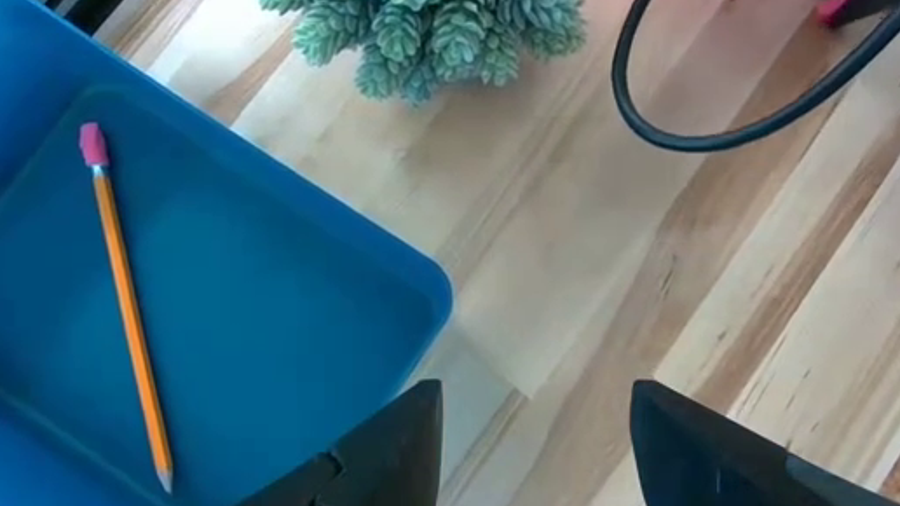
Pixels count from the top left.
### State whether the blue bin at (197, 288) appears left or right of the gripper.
left

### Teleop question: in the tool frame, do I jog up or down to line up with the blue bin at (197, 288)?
Down.

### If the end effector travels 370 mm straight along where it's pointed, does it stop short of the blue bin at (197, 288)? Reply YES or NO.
NO.

